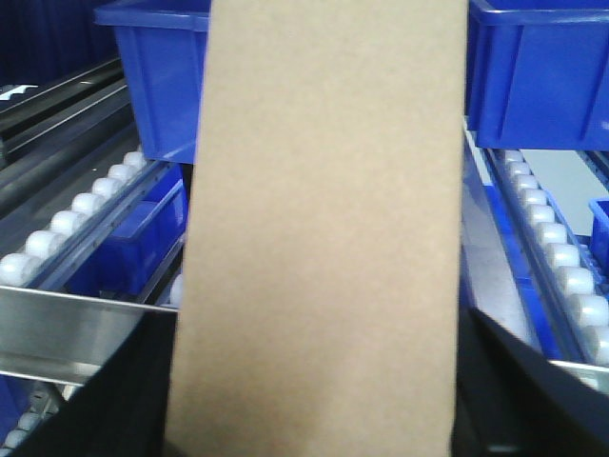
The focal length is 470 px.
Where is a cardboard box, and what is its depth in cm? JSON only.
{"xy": [319, 219], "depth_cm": 8.7}
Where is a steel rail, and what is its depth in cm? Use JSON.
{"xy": [57, 325], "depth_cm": 34.0}
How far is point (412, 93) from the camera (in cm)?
9.0
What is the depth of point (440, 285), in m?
0.085
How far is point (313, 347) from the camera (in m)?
0.085
